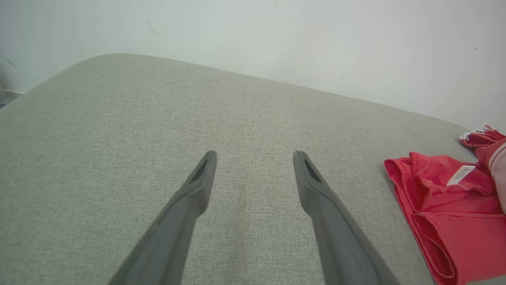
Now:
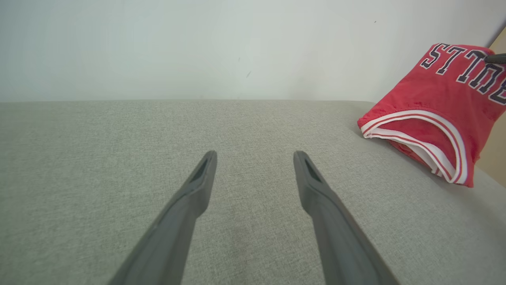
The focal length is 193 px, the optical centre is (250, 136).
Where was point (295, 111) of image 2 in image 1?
[383, 107]
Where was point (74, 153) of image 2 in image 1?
[249, 94]
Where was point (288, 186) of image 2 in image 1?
[375, 145]
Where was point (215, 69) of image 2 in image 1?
[318, 64]
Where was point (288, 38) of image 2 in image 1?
[389, 47]
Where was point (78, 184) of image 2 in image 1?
[257, 108]
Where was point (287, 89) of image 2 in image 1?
[376, 92]
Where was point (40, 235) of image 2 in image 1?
[247, 123]
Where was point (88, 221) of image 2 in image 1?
[267, 124]
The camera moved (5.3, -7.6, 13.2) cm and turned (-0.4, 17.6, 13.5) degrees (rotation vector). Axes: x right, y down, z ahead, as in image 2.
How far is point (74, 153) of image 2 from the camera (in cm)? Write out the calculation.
Match in image 1: (249, 94)
Lens distortion: too large to triangulate
Depth ≈ 18.2 cm
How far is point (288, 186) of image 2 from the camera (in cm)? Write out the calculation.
Match in image 1: (375, 145)
Lens distortion: small
With the camera's turn undone = (375, 145) rotated by (0.4, -17.6, -13.5) degrees = (302, 123)
Shift in y = 123 − 186 = -63 px
Pixels from centre = 123 − 136 = -13 px
Depth = (focal length × move down − pixels from centre × move ahead) ÷ shift = (193 × (-7.6) − (-13) × 13.2) ÷ (-63) = (-1466.8 − (-171.6)) ÷ (-63) = -1295.2 ÷ (-63) = 20.6 cm
